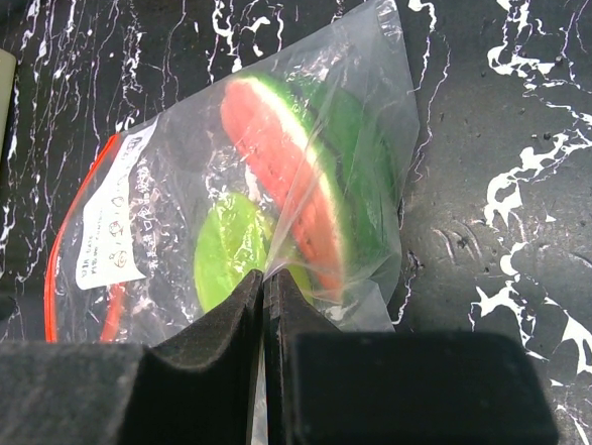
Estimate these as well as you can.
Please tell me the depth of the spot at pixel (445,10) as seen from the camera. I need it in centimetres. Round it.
approx. 22 centimeters
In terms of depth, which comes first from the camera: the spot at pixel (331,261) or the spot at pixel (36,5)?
the spot at pixel (331,261)
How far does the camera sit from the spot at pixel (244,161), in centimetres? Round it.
approx. 20 centimeters
